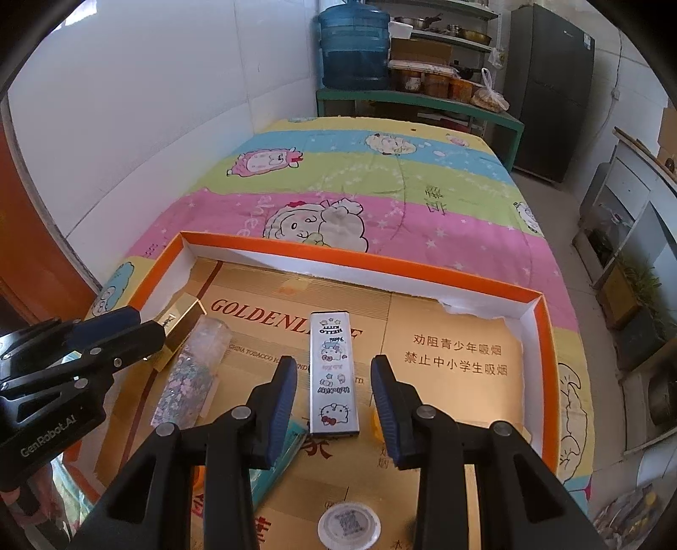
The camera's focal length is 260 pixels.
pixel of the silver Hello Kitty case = column 333, row 374
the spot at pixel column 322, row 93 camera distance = 30 in
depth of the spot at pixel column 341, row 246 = 9 in
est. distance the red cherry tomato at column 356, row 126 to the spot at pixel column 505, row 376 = Red cherry tomato not visible
